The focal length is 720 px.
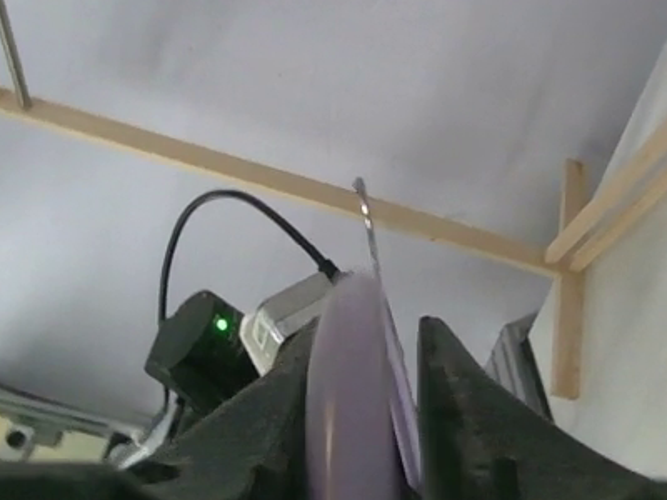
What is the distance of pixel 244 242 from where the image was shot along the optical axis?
0.884 m

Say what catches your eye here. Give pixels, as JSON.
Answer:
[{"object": "lilac bar", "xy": [356, 479]}]

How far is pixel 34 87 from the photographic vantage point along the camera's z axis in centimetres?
81.6

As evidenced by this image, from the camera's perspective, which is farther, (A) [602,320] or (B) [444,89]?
(B) [444,89]

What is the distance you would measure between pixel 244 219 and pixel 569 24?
0.426 metres

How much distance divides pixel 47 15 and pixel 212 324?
509mm

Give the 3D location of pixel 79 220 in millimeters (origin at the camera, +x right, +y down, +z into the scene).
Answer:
(-306, -35, 892)

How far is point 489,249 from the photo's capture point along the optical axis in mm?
706

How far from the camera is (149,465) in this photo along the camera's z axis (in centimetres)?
7.6

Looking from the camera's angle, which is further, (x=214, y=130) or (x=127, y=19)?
(x=214, y=130)

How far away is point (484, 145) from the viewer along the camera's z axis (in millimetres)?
804

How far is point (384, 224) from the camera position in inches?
27.50

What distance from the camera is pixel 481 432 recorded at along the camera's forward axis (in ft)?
0.291

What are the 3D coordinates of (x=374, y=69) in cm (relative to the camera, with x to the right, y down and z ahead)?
(4.5, -19.5, 77.4)

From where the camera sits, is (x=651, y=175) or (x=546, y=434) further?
(x=651, y=175)

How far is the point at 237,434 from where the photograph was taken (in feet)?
0.312

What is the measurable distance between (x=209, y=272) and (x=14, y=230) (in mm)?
242

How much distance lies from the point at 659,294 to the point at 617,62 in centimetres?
31.0
